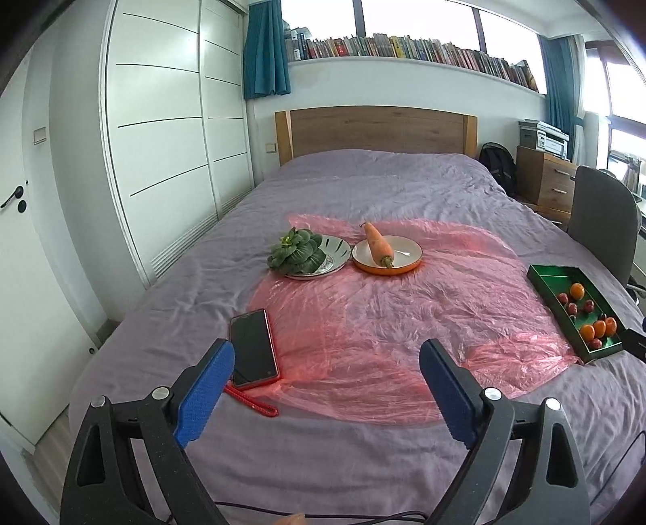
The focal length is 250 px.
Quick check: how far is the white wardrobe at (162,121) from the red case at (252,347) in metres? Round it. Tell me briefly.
My estimate is 1.10 m.
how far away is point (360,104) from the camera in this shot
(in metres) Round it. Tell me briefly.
Depth: 1.52 m.
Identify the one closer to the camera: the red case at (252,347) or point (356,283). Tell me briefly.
The red case at (252,347) is nearer the lens.
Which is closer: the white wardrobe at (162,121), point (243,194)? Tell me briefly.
The white wardrobe at (162,121) is the nearer one.
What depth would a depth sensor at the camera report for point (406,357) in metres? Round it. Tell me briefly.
Maybe 0.33 m.
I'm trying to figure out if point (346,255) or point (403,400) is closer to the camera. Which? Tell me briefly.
Going with point (403,400).
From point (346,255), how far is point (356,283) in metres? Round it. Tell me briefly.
~0.11 m
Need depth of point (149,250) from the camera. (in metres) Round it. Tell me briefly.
0.87 m.
